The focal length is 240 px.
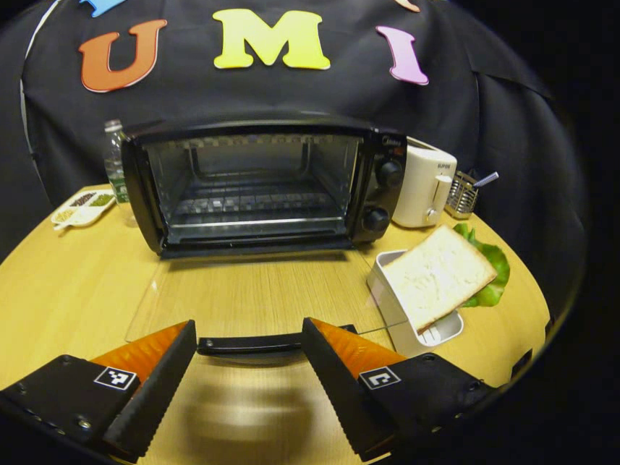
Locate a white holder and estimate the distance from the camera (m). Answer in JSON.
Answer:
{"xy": [401, 319], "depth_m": 0.212}

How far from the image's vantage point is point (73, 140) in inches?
14.11

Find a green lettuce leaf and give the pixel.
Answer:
(502, 284)

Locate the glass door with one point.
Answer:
[255,294]

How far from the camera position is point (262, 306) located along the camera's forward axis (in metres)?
0.250

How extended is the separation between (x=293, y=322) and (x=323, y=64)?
2.389 feet

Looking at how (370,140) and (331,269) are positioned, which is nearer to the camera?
(370,140)

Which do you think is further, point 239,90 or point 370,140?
point 239,90

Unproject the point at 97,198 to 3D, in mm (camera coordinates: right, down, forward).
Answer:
(-476, -89, 354)

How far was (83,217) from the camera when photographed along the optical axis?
0.978 feet

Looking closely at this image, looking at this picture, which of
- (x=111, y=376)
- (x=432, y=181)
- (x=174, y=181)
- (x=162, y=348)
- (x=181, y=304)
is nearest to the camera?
(x=111, y=376)

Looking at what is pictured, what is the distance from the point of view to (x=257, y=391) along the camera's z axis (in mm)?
163

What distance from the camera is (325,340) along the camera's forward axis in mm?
119

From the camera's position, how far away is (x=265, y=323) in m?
0.231

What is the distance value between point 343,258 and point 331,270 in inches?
1.28

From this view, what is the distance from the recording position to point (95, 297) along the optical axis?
0.196 metres

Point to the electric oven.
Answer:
(262, 182)

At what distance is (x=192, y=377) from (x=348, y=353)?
0.532ft

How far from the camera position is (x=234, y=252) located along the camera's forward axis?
29.2 cm

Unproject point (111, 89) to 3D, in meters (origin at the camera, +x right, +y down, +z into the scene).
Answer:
(-0.514, -0.471, 0.335)

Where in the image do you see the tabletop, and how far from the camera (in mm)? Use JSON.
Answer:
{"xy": [66, 287], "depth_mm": 184}

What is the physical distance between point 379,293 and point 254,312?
0.491 ft
